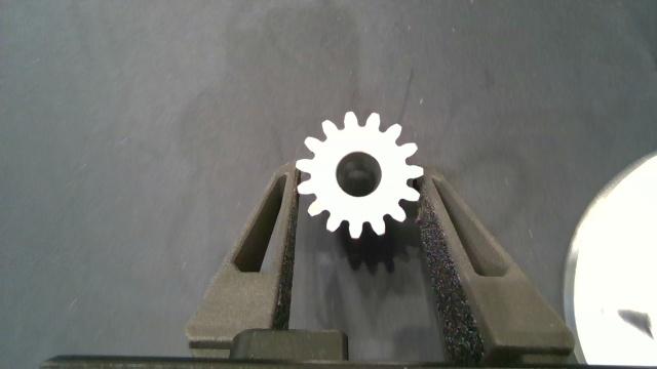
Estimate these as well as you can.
[INFO] pixel (408, 239) depth value: 14.8 cm
[INFO] pixel (344, 247) depth value: 15.0 cm
[INFO] pixel (416, 26) depth value: 15.3 cm
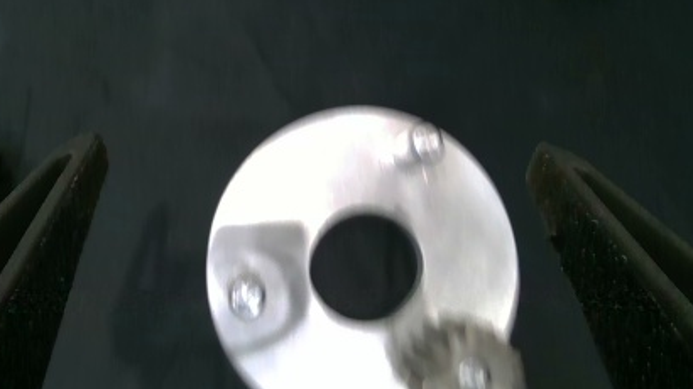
[INFO] pixel (413, 107) depth value: 26.0 cm
[INFO] pixel (56, 291) depth value: 9.2 cm
[INFO] pixel (294, 117) depth value: 24.6 cm
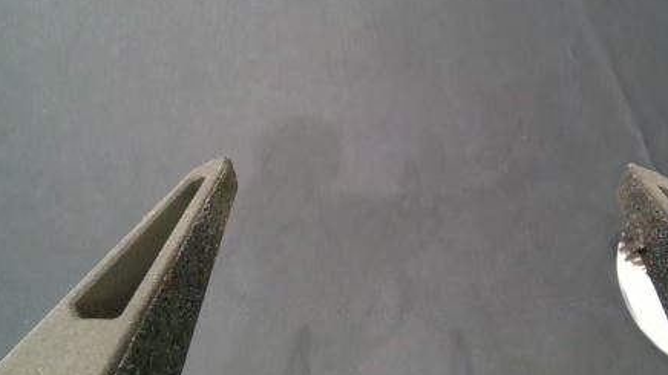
[INFO] pixel (665, 124) depth value: 38.8 cm
[INFO] pixel (535, 26) depth value: 42.5 cm
[INFO] pixel (609, 89) depth value: 40.1 cm
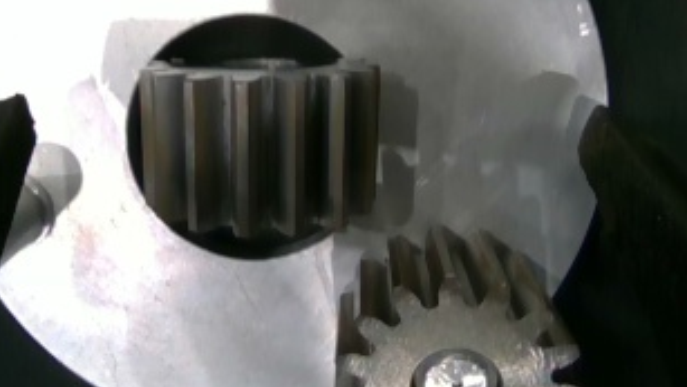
[INFO] pixel (240, 124) depth value: 11.0 cm
[INFO] pixel (459, 231) depth value: 14.3 cm
[INFO] pixel (594, 106) depth value: 12.8 cm
